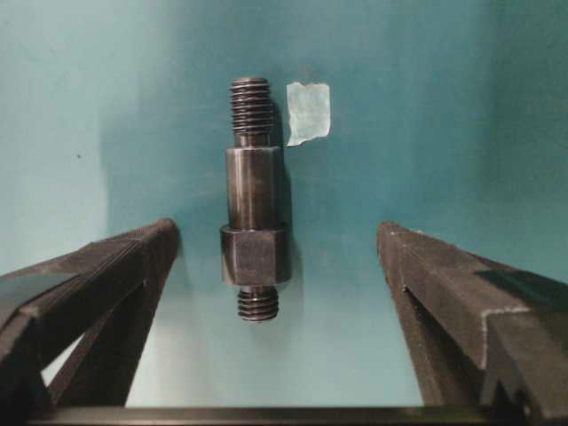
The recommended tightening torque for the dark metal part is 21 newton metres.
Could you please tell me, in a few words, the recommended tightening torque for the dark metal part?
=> 21 newton metres
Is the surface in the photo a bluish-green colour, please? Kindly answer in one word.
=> Yes
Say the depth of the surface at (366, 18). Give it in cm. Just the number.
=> 14.8
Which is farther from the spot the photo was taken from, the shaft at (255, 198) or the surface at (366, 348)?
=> surface at (366, 348)
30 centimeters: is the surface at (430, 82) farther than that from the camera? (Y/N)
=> N.
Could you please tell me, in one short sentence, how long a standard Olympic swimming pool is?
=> A standard Olympic swimming pool is 50 metres long.
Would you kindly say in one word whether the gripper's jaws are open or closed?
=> Open
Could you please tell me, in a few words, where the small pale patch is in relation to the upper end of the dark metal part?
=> Next to it, on the right
